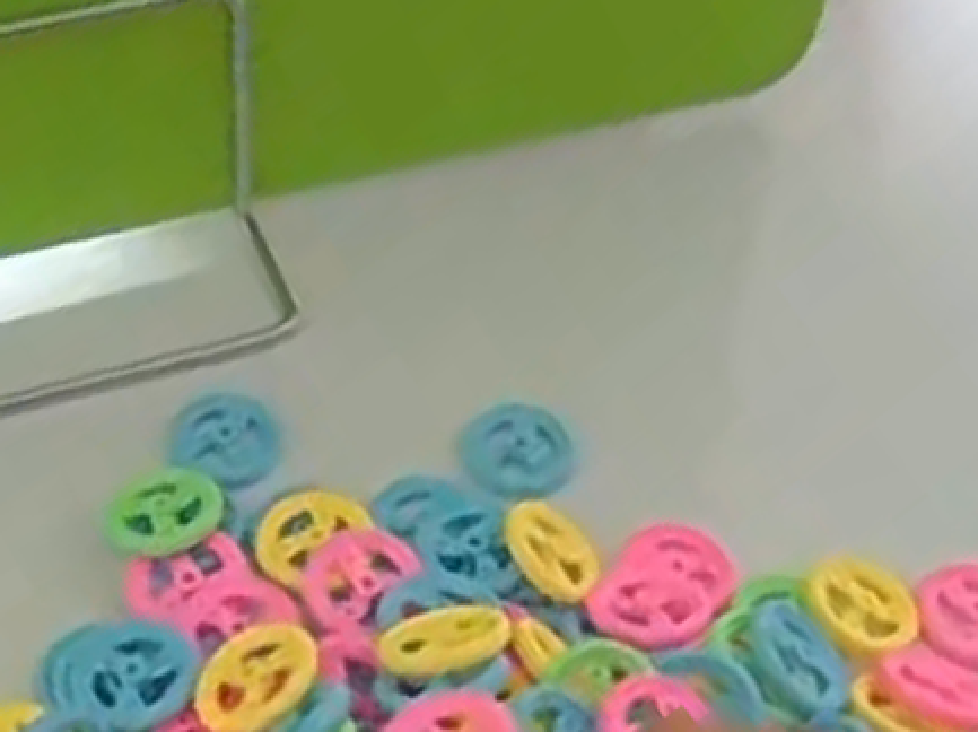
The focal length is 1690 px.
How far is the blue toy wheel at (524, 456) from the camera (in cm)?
45.1
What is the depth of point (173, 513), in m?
0.418
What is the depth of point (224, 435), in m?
0.446
